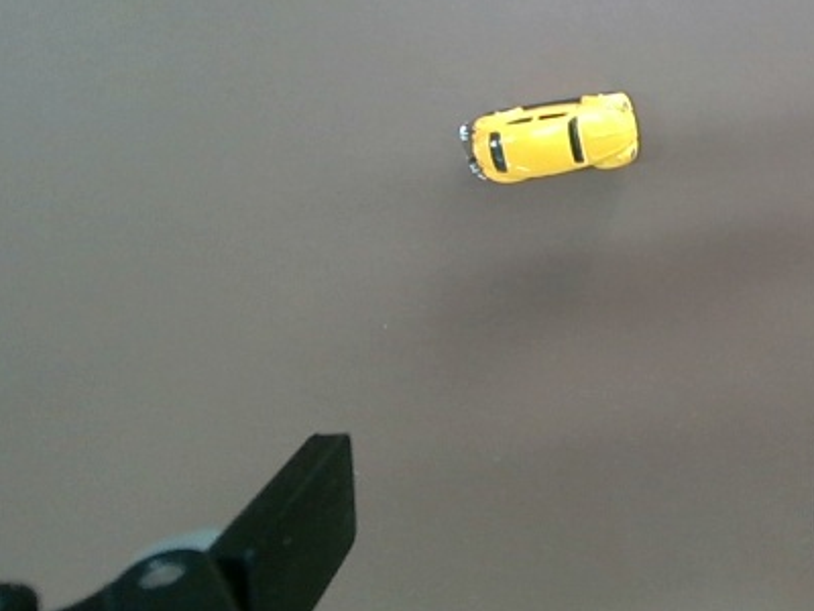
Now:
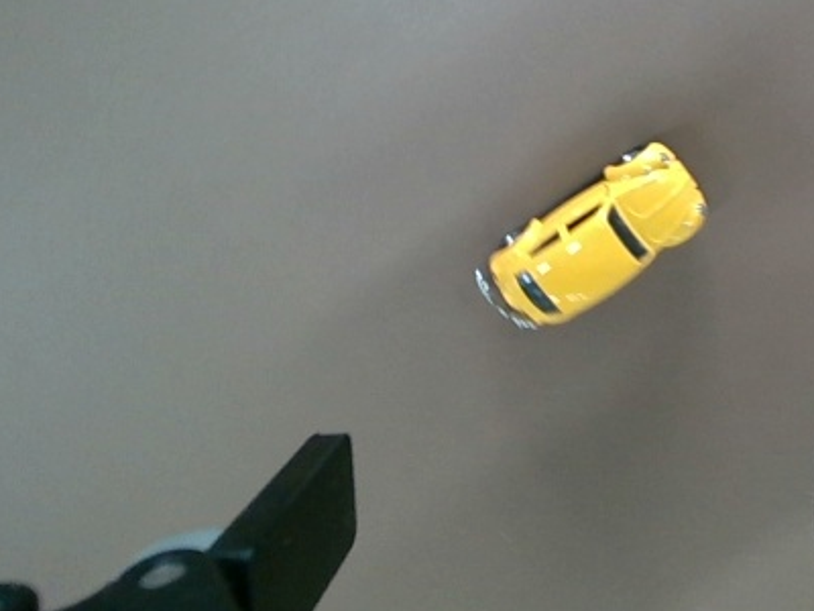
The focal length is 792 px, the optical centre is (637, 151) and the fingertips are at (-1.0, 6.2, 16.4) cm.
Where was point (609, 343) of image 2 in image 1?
[529, 218]
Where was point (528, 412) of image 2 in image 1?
[455, 244]
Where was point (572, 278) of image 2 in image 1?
[526, 153]
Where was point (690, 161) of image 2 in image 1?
[641, 118]
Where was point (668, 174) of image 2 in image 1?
[622, 116]
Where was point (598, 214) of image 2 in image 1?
[563, 118]
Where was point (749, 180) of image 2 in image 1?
[675, 150]
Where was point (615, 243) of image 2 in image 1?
[565, 143]
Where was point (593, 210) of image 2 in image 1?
[561, 114]
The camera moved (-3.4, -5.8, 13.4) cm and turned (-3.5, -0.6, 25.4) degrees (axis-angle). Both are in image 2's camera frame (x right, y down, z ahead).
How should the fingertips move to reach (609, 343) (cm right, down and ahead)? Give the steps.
Same point in image 1: (529, 218)
Lens distortion: small
With the camera's turn undone = (529, 218) rotated by (3.5, 0.6, -25.4) degrees = (566, 209)
Disparity in y = 209 - 343 = -134 px
Pixels from centre = 209 - 151 = 58 px
Depth = (focal length × move down - pixels from centre × move ahead) / disparity = (792 × (-5.8) - 58 × 13.4) / (-134) = (-4593.6 - 777.2) / (-134) = -5370.8 / (-134) = 40.1 cm
Right of the camera = (x - centre x) × depth / focal length = (609 - 637) × 40.1 / 792 = -1.4 cm
Down from the camera = (y - centre y) × depth / focal length = (343 - 151) × 40.1 / 792 = 9.7 cm
From the fingertips = (right, down, depth) - fingertips = (-1.4, 9.7, 40.1) - (-1.0, 6.2, 16.4) = (-0.4, 3.5, 23.7) cm
Would the fingertips close on that exact spot? no
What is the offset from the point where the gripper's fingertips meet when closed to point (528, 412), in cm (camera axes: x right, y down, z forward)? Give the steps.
Same point in image 1: (455, 244)
Lens distortion: small
With the camera's turn undone = (455, 244) rotated by (3.5, 0.6, -25.4) degrees = (511, 263)
Disparity in y = 263 - 412 = -149 px
Pixels from centre = 263 - 151 = 112 px
Depth = (focal length × move down - pixels from centre × move ahead) / disparity = (792 × (-5.8) - 112 × 13.4) / (-149) = (-4593.6 - 1500.8) / (-149) = -6094.4 / (-149) = 40.9 cm
Right of the camera = (x - centre x) × depth / focal length = (528 - 637) × 40.9 / 792 = -5.6 cm
Down from the camera = (y - centre y) × depth / focal length = (412 - 151) × 40.9 / 792 = 13.5 cm
From the fingertips = (right, down, depth) - fingertips = (-5.6, 13.5, 40.9) - (-1.0, 6.2, 16.4) = (-4.6, 7.3, 24.5) cm
Would the fingertips close on that exact spot? no
